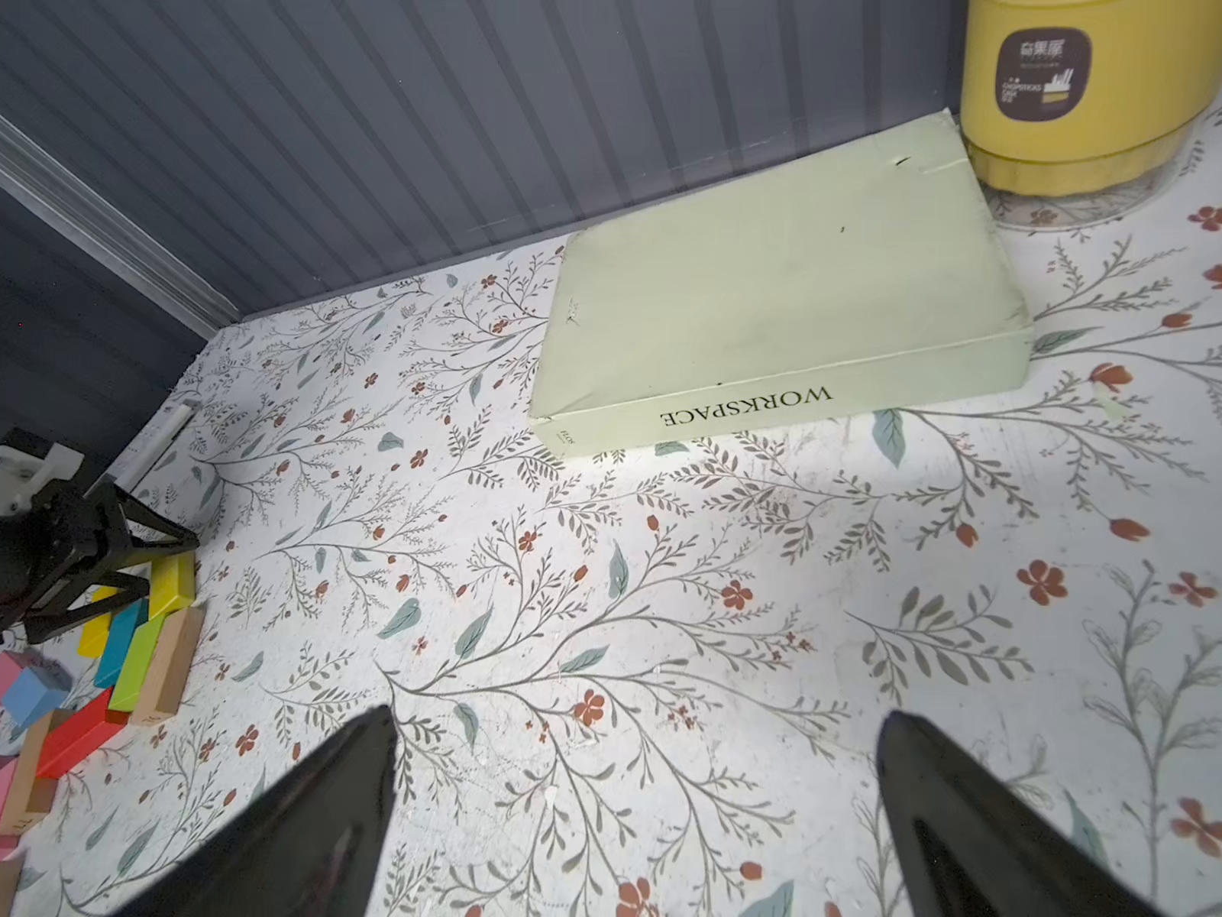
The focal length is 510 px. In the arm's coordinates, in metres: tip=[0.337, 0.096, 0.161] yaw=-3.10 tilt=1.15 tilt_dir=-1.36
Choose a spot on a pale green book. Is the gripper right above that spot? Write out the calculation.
Pale green book: pixel (811, 291)
Going straight down, the gripper lands at: (776, 814)
Gap right in the picture ≈ 0.061 m
Gap up in the picture ≈ 0.227 m
Picture right, in the arm's axes = (cos(yaw), sin(yaw)) = (cos(-3.10), sin(-3.10)) = (-0.999, -0.042)
Picture up, in the arm's axes = (-sin(yaw), cos(yaw)) = (0.042, -0.999)
Move = gap right * picture right + gap up * picture up = 0.061 * (-0.999, -0.042) + 0.227 * (0.042, -0.999) = (-0.051, -0.229) m
Goal = tip + move = (0.337, 0.096) + (-0.051, -0.229) = (0.286, -0.133) m
Distance to move = sqrt((-0.051)^2 + (-0.229)^2) = 0.235 m
Lined up (within 0.02 m)? 0.235 >= 0.02, so no
